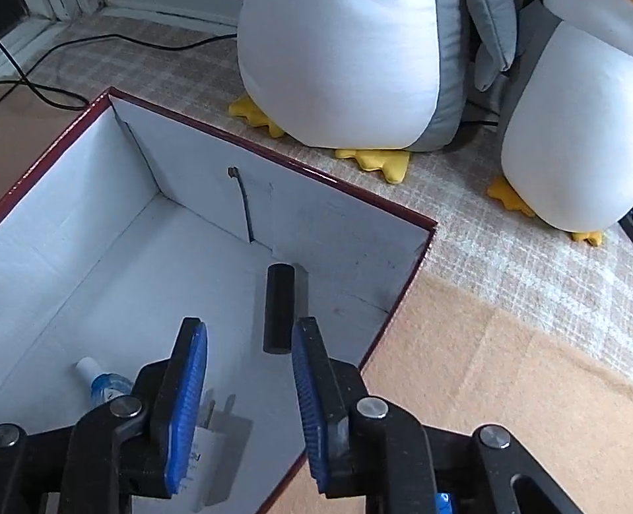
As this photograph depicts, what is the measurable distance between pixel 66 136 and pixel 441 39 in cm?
22.4

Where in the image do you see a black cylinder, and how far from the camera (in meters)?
(280,307), 0.232 meters

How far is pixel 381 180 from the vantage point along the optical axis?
294 mm

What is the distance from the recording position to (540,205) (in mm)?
256

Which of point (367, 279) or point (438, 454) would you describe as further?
point (367, 279)

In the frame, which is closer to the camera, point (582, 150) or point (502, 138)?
point (582, 150)

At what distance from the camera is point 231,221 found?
253mm

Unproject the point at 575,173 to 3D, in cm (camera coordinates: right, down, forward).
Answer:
(16.5, -4.7, 21.5)

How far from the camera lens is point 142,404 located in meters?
0.075

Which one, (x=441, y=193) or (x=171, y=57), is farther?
(x=171, y=57)

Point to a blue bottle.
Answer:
(108,383)

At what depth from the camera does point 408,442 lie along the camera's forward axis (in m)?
0.071

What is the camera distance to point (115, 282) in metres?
0.249

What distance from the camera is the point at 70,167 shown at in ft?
0.634

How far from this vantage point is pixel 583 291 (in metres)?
0.254

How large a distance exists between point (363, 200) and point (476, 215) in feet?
0.509

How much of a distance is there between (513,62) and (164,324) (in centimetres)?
28.5

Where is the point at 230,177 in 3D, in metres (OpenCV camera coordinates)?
(-0.045, -0.042, 0.206)

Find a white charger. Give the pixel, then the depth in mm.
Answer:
(210, 453), 196 mm

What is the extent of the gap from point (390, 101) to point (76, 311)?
0.810 feet
